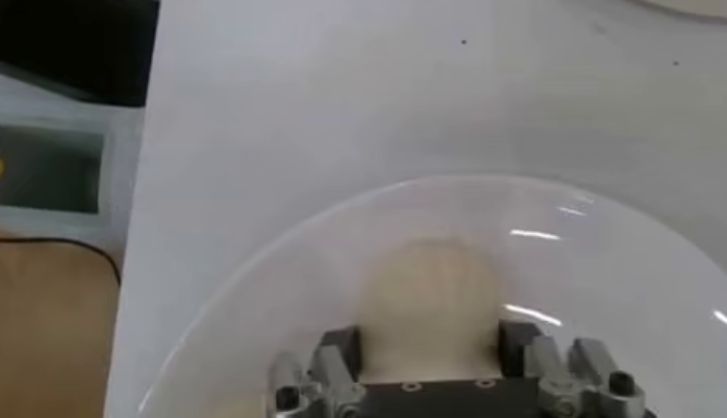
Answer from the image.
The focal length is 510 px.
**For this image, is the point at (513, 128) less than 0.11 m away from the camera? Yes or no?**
no

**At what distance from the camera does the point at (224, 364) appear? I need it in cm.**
23.3 cm

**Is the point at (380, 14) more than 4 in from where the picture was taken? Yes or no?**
yes

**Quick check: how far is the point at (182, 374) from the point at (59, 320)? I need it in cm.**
93.3 cm

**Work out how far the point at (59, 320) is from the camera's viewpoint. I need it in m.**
1.006 m

